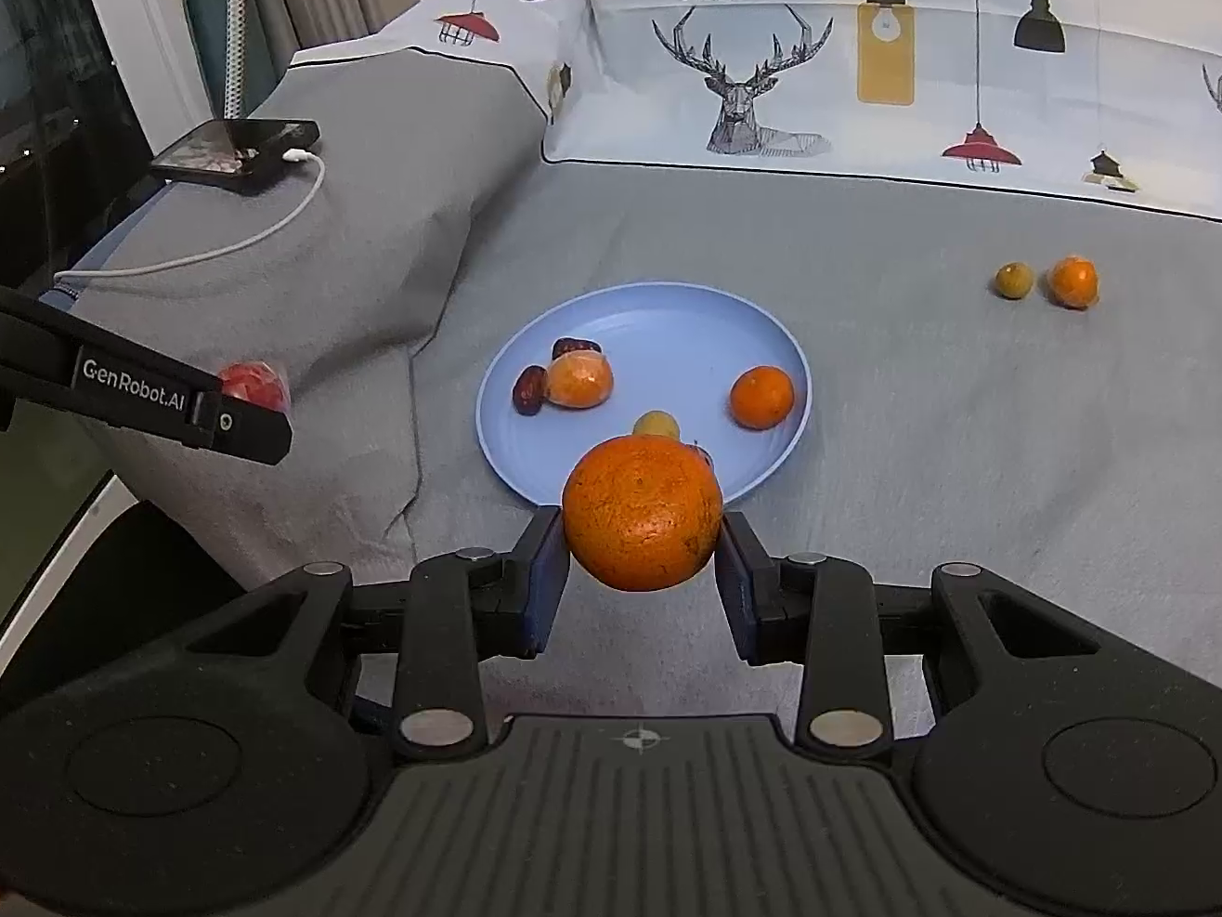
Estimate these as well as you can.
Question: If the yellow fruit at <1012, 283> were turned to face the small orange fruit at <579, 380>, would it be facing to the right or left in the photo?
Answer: left

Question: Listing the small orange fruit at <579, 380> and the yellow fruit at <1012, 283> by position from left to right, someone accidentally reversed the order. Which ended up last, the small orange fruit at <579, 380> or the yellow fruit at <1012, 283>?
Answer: the small orange fruit

